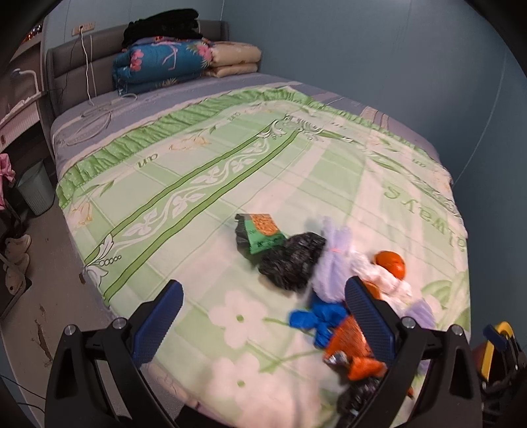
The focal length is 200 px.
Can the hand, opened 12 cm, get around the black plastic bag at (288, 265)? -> yes
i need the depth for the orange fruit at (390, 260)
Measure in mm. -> 277 mm
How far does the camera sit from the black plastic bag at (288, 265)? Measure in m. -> 0.232 m
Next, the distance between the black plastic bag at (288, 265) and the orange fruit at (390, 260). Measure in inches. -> 7.2 in
